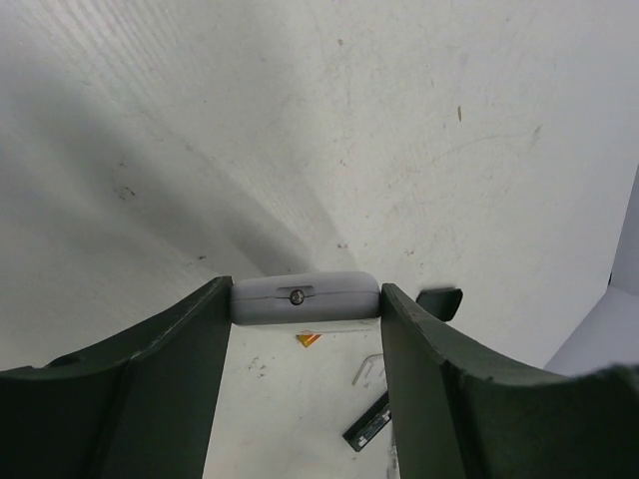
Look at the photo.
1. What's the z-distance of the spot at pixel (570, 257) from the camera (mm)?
593 mm
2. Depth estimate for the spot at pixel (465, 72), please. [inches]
10.6 in
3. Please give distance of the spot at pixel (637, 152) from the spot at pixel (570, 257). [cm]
17.6 cm
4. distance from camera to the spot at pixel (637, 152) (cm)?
56.3 cm
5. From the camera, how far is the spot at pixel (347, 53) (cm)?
20.8 cm
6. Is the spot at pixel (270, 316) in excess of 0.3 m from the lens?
No
